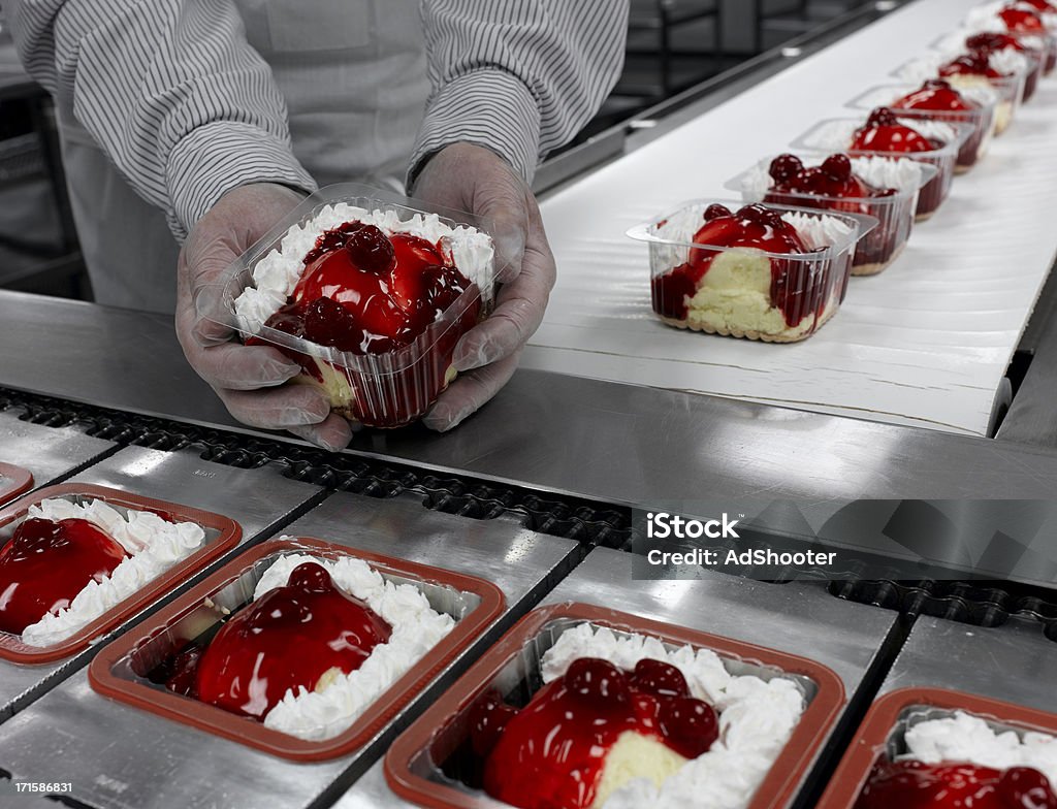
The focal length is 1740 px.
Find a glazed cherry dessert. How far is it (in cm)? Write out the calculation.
Location: (377, 316)
Edges: (357, 221), (397, 425)
Size in pixels = √((397 - 357)² + (425 - 221)²) = 208 px
Actual size ≈ 9.1 cm
Distance = focal length × actual size / size in pixels = 1740 × 9.1 / 208 = 76.1 cm
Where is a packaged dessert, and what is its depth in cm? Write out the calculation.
Location: (298, 647)
Edges: (92, 682), (501, 610)
Size in pixels = √((501 - 92)² + (682 - 610)²) = 415 px
Actual size ≈ 15.5 cm
Distance = focal length × actual size / size in pixels = 1740 × 15.5 / 415 = 65.0 cm
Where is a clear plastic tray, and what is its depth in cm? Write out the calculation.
Location: (234, 594)
Edges: (89, 674), (501, 611)
Size in pixels = √((501 - 89)² + (674 - 611)²) = 417 px
Actual size ≈ 15.9 cm
Distance = focal length × actual size / size in pixels = 1740 × 15.9 / 417 = 66.3 cm
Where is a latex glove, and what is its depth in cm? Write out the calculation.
Location: (518, 279)
Edges: (488, 150), (490, 397)
Size in pixels = √((490 - 488)² + (397 - 150)²) = 247 px
Actual size ≈ 11.6 cm
Distance = focal length × actual size / size in pixels = 1740 × 11.6 / 247 = 81.7 cm
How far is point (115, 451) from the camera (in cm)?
80.5
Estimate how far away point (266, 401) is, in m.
0.771
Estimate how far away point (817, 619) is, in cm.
65.1
